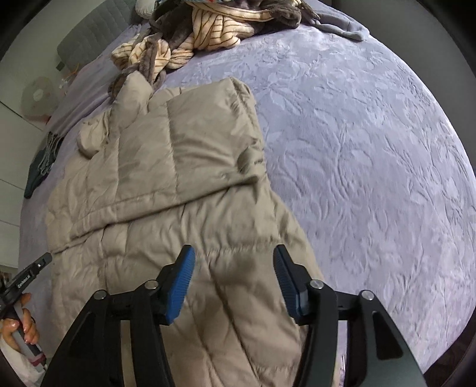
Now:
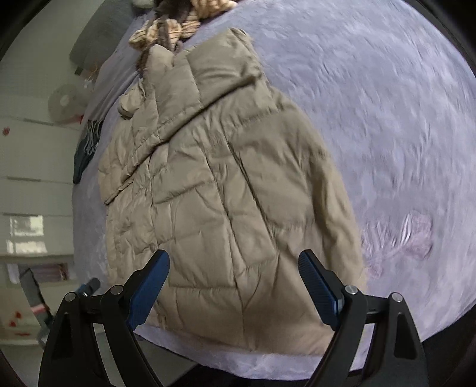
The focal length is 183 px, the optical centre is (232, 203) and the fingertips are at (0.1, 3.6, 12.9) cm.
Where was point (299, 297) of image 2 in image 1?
out of view
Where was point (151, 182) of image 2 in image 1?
[105, 265]
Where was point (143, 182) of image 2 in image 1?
[95, 257]
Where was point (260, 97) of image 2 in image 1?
[262, 216]
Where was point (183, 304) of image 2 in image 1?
out of view
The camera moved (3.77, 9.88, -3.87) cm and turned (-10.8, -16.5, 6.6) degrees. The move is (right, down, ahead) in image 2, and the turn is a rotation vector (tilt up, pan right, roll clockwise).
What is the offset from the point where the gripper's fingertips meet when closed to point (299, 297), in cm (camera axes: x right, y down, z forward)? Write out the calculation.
In image 1: out of view, so can't triangulate
Depth ≈ 13.5 cm
Right of the camera ≈ 5.8 cm
Down from the camera ≈ 8.1 cm
Offset = (right, down, depth) - fingertips = (5.8, 8.1, 13.5) - (0.1, 3.6, 12.9) = (5.7, 4.5, 0.6) cm
Between the fingers? no
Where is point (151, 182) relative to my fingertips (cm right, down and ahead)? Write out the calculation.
In image 1: (105, 265)
Lens distortion: too large to triangulate
Depth ≈ 29.7 cm
Right of the camera ≈ -14.3 cm
Down from the camera ≈ -3.6 cm
Offset = (right, down, depth) - fingertips = (-14.3, -3.6, 29.7) - (0.1, 3.6, 12.9) = (-14.4, -7.2, 16.8) cm
Between the fingers? no
